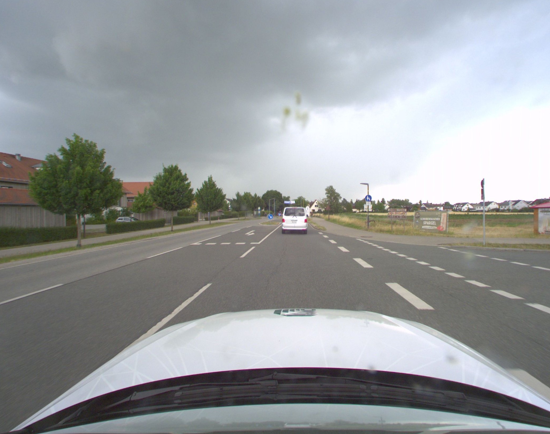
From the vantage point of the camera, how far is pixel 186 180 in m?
28.9

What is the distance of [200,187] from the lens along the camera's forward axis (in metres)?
39.8

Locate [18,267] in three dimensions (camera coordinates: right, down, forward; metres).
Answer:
(-8.06, 1.56, 8.74)

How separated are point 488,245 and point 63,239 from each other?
29698 millimetres

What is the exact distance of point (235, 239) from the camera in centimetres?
1530

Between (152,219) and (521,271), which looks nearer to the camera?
(521,271)

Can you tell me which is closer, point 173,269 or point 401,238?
point 173,269

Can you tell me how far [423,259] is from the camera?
8098 mm

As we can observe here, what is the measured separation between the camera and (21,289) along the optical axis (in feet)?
19.3

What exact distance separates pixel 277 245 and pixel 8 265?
9.58 meters

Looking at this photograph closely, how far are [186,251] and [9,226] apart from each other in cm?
1665

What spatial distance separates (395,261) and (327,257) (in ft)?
6.99

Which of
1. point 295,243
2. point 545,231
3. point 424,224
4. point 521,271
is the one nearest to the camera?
point 521,271

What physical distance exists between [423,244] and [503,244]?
349 cm

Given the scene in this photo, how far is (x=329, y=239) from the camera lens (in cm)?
1439

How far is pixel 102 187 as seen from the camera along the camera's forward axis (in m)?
17.3

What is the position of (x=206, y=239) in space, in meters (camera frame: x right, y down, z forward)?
(-3.97, 1.28, 15.46)

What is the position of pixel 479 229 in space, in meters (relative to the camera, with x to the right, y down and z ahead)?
(21.27, 1.25, 25.35)

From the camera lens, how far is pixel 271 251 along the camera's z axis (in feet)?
33.1

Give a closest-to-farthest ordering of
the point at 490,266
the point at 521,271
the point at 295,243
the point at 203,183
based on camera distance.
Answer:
the point at 521,271 < the point at 490,266 < the point at 295,243 < the point at 203,183

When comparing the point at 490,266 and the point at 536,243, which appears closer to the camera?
the point at 490,266

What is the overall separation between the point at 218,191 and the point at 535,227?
36023mm

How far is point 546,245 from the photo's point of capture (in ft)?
36.9
